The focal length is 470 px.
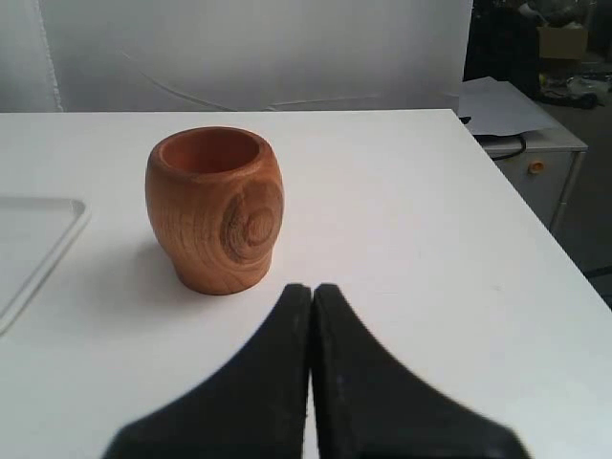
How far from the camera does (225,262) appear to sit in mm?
352

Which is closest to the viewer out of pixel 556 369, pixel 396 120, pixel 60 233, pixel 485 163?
pixel 556 369

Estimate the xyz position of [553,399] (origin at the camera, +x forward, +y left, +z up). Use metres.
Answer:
(0.307, -0.160, -0.122)

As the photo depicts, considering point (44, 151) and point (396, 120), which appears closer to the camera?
point (44, 151)

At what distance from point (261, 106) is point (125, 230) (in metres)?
0.391

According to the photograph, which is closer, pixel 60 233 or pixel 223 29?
pixel 60 233

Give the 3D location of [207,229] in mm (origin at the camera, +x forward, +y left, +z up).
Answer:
(331, 68, -14)

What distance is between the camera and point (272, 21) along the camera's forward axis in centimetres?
70.6

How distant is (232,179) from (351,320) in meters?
0.238

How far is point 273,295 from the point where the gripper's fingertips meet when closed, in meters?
0.265

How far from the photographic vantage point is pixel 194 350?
333 mm

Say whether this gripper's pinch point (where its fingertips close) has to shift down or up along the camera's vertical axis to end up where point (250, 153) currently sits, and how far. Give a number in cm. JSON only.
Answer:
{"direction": "up", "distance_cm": 7.9}

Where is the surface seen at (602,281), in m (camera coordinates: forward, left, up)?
(1.543, -0.967, -0.231)

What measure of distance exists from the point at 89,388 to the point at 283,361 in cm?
28.0

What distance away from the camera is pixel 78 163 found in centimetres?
55.5

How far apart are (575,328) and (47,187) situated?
0.514m

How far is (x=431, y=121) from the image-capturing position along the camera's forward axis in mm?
681

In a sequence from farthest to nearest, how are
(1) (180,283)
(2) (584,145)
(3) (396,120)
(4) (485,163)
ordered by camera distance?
(2) (584,145) > (3) (396,120) > (4) (485,163) > (1) (180,283)

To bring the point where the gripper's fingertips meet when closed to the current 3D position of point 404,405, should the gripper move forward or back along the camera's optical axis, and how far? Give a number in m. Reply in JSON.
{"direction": "back", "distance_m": 0.056}

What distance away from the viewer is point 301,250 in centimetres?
43.0

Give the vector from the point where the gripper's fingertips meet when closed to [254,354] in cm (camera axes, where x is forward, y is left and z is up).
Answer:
(-3.9, 1.0, 0.9)

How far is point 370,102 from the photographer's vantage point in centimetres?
78.7

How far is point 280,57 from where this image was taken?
28.96 inches

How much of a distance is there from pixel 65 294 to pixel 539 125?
1017mm

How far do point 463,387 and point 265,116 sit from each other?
1.589 feet

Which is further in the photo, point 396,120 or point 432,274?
point 396,120

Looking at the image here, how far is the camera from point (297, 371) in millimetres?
76
